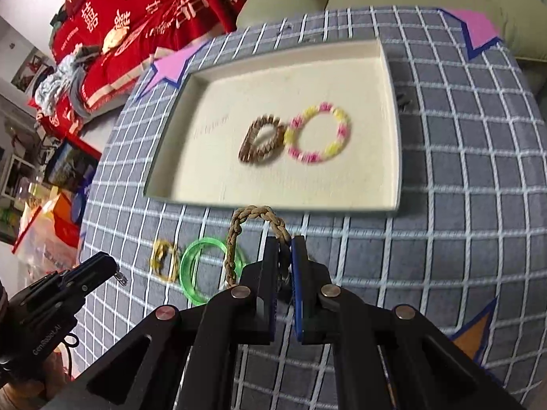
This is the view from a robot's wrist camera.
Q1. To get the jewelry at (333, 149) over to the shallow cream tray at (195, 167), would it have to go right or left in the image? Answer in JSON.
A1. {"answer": "left"}

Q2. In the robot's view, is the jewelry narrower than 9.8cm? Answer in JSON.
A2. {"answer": true}

